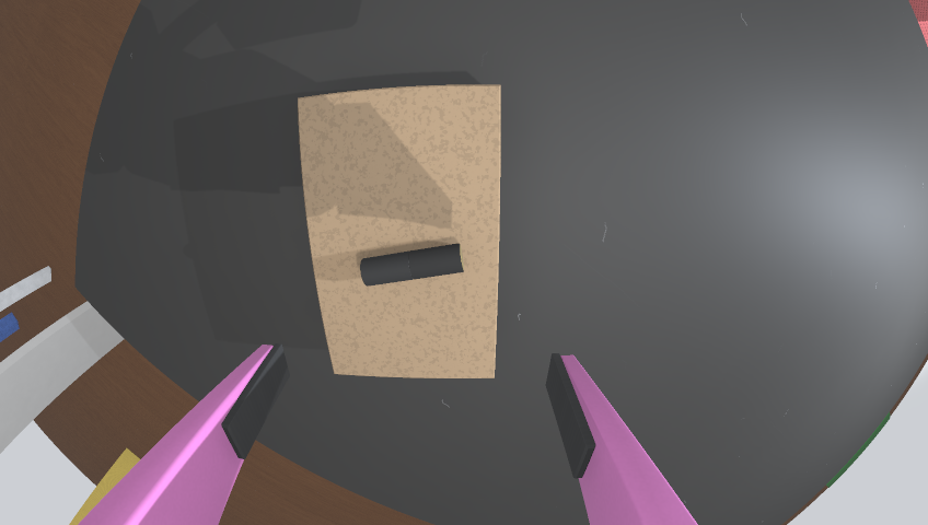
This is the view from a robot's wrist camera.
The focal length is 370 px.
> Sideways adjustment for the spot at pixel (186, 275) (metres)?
Left: 0.21 m.
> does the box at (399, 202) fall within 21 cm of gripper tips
Yes.
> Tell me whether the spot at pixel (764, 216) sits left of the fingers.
No.
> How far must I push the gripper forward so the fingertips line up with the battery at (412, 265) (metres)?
~0.08 m.
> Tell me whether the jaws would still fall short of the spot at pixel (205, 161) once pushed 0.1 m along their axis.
Yes.
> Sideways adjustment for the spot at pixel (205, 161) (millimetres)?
Left: 171 mm.
